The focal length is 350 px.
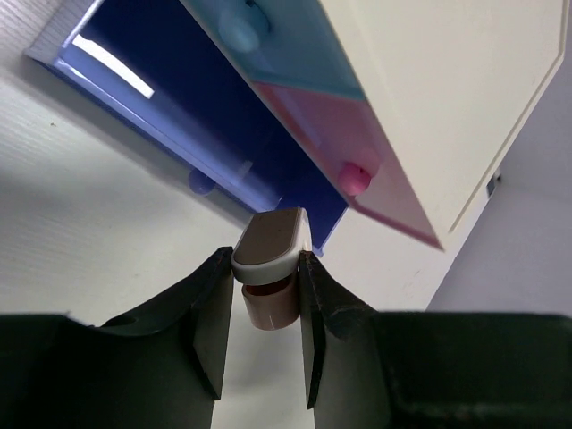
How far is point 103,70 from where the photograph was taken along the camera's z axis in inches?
8.19

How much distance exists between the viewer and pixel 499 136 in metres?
0.234

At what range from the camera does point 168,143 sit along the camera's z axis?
0.573ft

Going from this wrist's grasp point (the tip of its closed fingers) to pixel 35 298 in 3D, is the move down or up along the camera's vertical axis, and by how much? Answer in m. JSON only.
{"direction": "down", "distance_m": 0.036}

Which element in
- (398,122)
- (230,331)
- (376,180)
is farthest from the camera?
(230,331)

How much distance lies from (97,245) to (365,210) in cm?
19.8

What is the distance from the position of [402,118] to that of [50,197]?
20.8 cm

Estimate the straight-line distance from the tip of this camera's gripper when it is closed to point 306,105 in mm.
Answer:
75

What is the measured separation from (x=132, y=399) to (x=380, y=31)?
0.127m

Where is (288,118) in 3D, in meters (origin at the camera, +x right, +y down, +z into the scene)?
(0.005, -0.056, 0.197)

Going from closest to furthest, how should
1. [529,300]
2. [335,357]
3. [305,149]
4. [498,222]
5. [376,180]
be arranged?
[335,357] < [376,180] < [305,149] < [529,300] < [498,222]

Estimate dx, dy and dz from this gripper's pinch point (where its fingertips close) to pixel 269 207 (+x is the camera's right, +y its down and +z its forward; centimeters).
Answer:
(-0.4, -2.7, 19.0)

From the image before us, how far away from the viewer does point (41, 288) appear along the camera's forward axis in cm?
23.1

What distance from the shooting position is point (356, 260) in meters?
0.499

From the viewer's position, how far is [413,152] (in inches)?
6.48

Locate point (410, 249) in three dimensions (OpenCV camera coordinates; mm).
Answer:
(231, 56, 617)

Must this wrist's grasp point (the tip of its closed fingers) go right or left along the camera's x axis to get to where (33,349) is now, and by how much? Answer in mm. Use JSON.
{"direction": "left", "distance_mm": 20}

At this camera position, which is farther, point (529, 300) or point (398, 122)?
point (529, 300)

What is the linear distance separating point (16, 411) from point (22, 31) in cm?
21.4

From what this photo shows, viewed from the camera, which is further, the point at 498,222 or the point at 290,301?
the point at 498,222

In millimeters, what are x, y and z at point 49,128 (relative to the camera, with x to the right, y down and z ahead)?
(-134, -52, 202)

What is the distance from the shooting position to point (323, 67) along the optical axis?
0.129 m

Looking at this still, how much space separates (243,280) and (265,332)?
1.020 feet

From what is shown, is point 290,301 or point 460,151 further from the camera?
point 460,151

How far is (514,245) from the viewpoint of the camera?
0.794 metres

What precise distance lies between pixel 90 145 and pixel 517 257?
0.872 m

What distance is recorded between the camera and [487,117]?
210 millimetres
